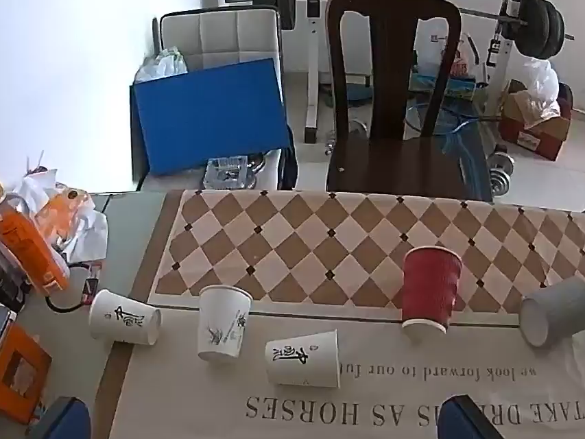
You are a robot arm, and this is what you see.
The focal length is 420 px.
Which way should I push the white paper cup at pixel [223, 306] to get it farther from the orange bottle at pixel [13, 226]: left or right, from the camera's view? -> Right.
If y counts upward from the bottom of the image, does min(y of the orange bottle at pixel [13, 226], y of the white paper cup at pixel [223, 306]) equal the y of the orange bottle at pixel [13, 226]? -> No.
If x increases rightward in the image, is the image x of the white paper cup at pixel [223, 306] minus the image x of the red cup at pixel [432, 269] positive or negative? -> Negative.
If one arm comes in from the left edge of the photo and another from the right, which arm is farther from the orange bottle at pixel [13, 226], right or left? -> Right.
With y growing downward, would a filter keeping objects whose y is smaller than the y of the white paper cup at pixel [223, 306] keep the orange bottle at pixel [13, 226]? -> Yes.
